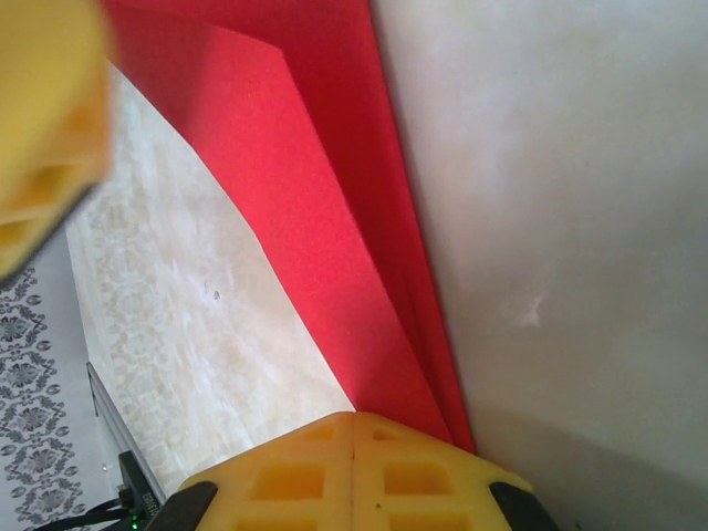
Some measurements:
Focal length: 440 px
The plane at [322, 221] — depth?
81 mm
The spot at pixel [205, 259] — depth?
158 mm
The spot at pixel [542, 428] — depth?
64 mm
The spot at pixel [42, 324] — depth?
515 mm
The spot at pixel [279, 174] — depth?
86 mm
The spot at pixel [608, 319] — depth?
54 mm
